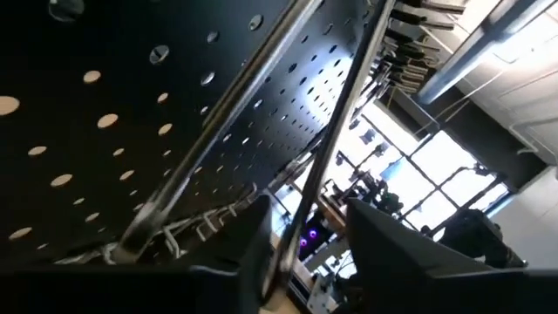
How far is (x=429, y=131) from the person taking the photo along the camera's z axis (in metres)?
3.460

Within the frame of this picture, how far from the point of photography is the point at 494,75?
10.002 ft

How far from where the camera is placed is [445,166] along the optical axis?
3.387 metres

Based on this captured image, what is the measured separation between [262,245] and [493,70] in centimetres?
383.9

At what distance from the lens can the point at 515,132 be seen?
336.9 cm

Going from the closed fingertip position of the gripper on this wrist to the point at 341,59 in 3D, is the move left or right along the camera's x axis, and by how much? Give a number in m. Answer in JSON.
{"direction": "right", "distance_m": 0.030}

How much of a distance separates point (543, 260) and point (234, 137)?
4.230 metres

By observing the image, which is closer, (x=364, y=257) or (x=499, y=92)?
(x=364, y=257)

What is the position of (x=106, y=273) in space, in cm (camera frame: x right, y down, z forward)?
(-2.1, 1.4, 3.4)

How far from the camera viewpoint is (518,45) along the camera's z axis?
2.556 metres

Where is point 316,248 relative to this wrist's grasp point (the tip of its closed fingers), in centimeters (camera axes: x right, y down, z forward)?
(25.8, 66.7, 208.0)

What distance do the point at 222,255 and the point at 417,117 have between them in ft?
12.733

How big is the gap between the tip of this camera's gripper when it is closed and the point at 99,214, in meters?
0.086

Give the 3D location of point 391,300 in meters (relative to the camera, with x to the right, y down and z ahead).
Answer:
(0.027, 0.034, 0.068)

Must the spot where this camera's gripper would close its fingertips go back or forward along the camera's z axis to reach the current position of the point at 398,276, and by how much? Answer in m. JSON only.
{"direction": "back", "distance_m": 0.045}

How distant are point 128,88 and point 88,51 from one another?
16 millimetres

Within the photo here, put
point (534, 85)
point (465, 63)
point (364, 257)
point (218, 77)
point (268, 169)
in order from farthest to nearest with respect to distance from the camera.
point (534, 85) > point (465, 63) > point (268, 169) > point (218, 77) > point (364, 257)

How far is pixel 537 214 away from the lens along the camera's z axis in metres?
3.186

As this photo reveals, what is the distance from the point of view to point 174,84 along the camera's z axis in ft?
0.301

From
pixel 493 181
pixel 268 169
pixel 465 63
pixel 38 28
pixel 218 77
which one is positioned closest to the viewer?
pixel 38 28

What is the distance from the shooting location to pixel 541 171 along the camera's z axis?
3278mm

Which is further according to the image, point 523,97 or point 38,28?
point 523,97

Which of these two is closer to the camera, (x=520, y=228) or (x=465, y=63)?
(x=465, y=63)

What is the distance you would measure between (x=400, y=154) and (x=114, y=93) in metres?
3.693

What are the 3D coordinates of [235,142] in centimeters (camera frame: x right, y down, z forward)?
(-2.7, -1.0, 16.7)

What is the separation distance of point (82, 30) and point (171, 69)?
27 millimetres

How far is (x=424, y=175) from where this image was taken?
3.381m
